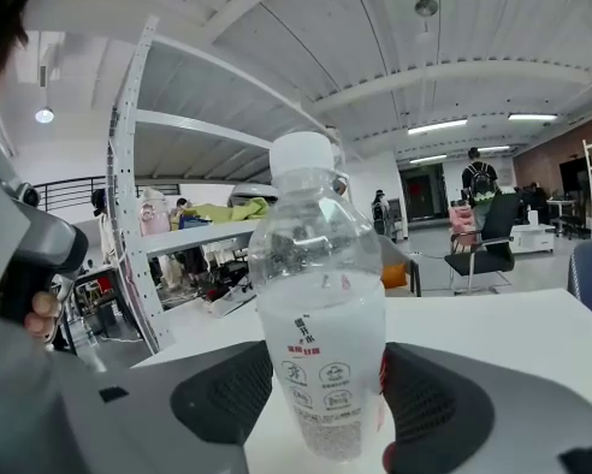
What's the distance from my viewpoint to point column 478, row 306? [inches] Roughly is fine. 9 in from the camera.
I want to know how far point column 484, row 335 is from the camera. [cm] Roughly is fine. That's 16 cm.
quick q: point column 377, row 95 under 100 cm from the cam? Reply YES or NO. NO
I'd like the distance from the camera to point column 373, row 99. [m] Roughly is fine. Depth: 2.55 m.
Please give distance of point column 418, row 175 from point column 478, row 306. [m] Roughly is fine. They're about 6.15 m apart.
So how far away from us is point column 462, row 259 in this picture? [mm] Roughly 1187 mm from the viewpoint.
